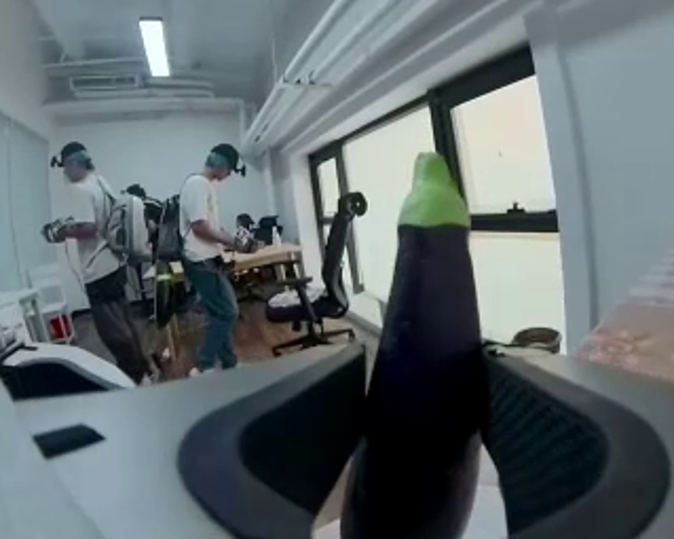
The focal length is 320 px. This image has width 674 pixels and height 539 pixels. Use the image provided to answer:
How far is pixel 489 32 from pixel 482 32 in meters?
0.041

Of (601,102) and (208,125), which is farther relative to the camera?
(208,125)

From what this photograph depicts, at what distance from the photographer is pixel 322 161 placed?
13.575 ft

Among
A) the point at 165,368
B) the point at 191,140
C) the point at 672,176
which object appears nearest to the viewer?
the point at 672,176

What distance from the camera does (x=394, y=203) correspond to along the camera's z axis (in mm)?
2784

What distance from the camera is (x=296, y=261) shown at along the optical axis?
3.204 m

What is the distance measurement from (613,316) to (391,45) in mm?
2038

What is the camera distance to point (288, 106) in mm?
2758

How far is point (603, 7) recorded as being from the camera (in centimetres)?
57.6

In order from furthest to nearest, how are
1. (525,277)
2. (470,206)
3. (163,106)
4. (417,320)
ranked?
(163,106) > (470,206) > (525,277) > (417,320)

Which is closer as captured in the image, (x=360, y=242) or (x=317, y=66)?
(x=317, y=66)

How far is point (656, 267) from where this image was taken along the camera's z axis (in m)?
0.489

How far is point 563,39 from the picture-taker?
2.496ft

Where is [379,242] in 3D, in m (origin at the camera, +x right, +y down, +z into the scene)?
(0.423, -0.273, 3.238)

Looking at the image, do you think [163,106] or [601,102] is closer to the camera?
[601,102]

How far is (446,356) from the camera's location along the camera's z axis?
101 mm

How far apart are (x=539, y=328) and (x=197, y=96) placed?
5272 mm

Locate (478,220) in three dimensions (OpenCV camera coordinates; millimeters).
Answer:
(879, -282, 1836)

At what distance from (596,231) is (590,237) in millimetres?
35

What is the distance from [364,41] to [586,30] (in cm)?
125.3

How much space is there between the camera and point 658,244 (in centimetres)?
71.8

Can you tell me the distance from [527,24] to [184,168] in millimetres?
5084

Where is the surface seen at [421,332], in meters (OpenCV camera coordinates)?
(0.026, 0.021, 0.101)
